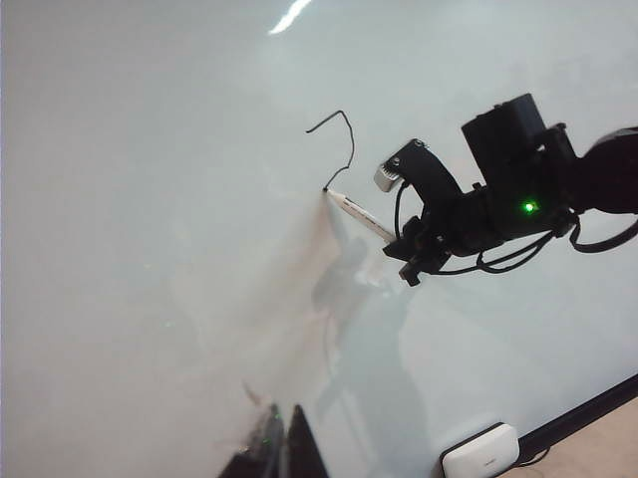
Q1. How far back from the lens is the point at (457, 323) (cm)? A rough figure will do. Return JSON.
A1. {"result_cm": 67}

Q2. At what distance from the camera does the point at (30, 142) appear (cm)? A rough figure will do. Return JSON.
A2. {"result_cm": 46}

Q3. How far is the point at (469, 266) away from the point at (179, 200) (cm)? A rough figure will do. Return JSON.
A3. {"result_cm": 41}

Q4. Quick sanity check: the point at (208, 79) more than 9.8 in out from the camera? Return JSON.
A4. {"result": true}

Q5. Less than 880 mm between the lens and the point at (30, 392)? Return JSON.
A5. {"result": true}

